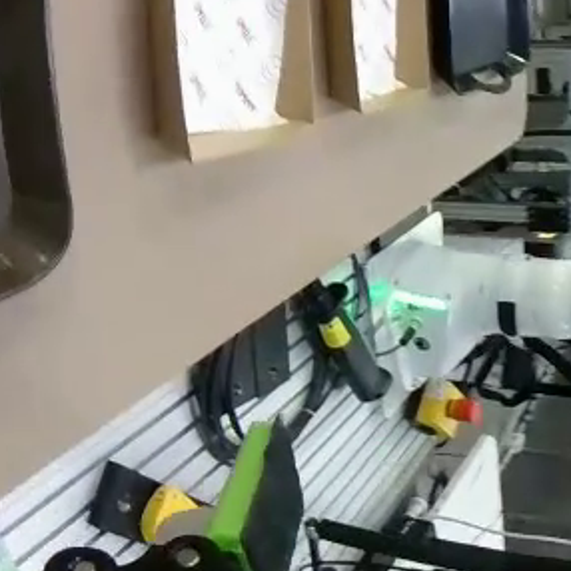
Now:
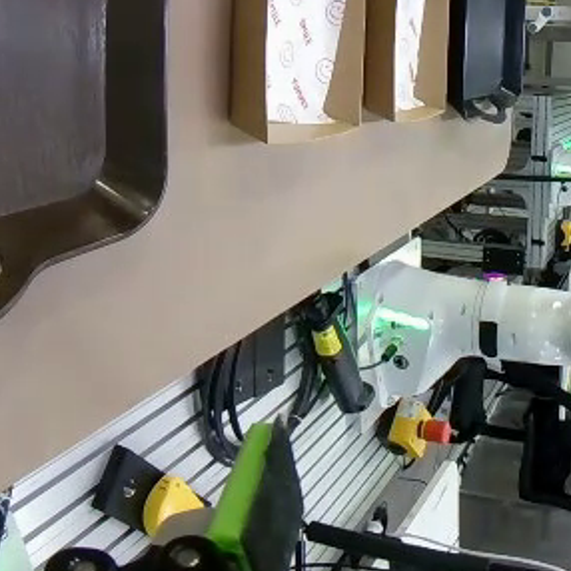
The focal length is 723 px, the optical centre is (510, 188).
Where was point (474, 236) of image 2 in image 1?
[520, 194]
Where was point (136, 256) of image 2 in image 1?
[57, 297]
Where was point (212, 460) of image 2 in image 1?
[217, 463]
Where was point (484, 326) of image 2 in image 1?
[501, 306]
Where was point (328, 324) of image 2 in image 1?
[333, 316]
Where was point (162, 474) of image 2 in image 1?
[159, 485]
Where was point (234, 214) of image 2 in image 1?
[175, 235]
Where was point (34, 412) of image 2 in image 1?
out of view
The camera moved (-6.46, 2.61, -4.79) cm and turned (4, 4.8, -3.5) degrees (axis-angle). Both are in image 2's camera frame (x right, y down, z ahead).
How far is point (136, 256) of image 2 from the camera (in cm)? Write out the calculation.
In image 1: (57, 297)
Lens distortion: too large to triangulate
Estimated depth ≈ 34.3 cm
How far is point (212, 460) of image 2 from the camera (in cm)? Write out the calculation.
In image 1: (217, 463)
Lens distortion: too large to triangulate
Estimated depth ≈ 64.1 cm
